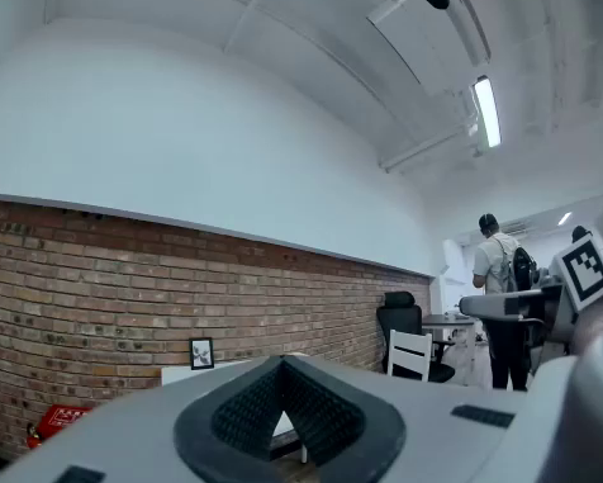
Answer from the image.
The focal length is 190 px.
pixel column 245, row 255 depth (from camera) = 106.1 centimeters
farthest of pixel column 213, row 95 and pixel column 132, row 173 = pixel column 213, row 95
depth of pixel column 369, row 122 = 219.5 centimeters
